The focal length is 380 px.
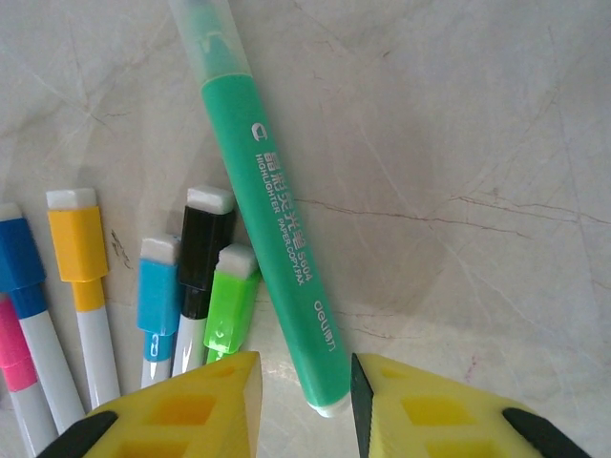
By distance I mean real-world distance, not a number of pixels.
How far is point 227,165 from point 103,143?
0.052 metres

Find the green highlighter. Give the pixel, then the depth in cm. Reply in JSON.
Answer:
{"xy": [272, 211], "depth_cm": 10.0}

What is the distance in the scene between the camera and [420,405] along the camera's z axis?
0.069 meters

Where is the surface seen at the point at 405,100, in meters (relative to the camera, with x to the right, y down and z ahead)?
(0.028, -0.034, 0.099)

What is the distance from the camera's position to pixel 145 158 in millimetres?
120

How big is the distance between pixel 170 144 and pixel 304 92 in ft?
0.148

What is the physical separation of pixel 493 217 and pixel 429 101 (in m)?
0.035

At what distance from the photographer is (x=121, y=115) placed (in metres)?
0.119

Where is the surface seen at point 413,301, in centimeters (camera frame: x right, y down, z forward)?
(3.2, 2.1, 10.8)

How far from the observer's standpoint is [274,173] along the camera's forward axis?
101 millimetres

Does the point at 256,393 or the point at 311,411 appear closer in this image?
the point at 256,393

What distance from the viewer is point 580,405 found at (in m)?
0.102

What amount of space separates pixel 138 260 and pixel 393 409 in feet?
0.321

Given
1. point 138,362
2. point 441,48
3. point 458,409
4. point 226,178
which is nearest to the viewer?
point 458,409

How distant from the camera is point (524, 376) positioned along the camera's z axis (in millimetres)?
104

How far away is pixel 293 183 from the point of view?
0.110m

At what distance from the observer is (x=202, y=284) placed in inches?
4.42

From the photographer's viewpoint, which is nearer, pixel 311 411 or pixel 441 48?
pixel 441 48
